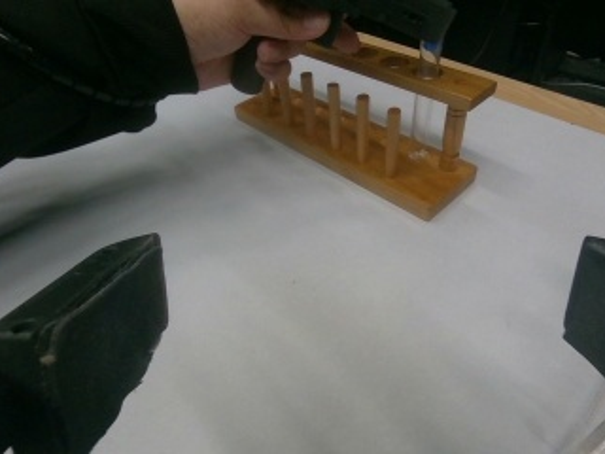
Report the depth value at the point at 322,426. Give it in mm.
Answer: 203 mm
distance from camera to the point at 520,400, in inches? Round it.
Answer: 8 in
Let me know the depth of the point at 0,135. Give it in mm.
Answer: 263 mm
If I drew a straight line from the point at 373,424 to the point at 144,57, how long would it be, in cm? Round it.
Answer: 26 cm
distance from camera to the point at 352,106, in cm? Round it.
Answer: 44 cm
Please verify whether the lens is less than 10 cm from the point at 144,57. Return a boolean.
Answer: false
